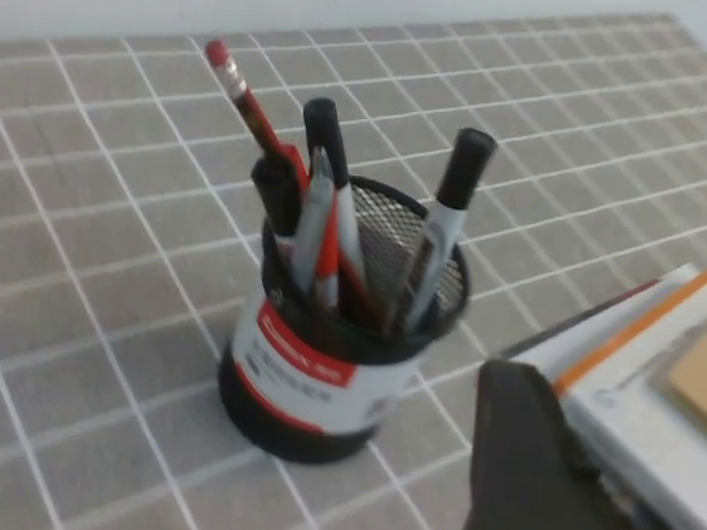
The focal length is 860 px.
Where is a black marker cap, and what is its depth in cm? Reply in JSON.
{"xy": [473, 146], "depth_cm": 30.4}
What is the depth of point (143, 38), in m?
0.580
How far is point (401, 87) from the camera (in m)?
0.640
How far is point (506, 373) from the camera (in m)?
0.105
